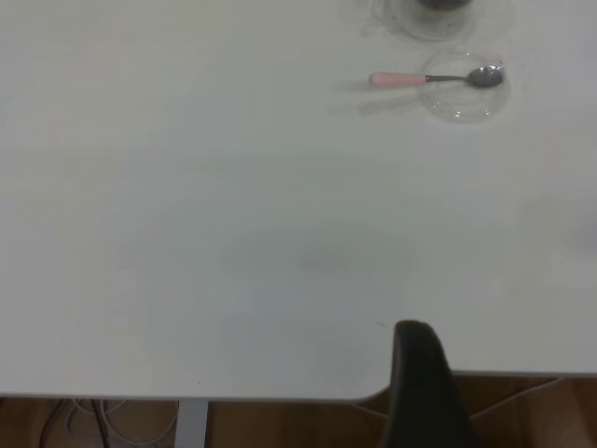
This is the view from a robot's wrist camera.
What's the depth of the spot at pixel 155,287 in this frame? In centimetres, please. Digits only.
48.5
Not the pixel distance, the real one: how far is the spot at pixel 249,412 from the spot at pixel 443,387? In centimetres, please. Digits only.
120.5
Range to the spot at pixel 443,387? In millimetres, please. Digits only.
96
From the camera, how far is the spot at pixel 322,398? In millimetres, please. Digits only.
449
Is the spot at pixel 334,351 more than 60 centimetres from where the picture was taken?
no
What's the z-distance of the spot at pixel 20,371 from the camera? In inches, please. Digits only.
18.0
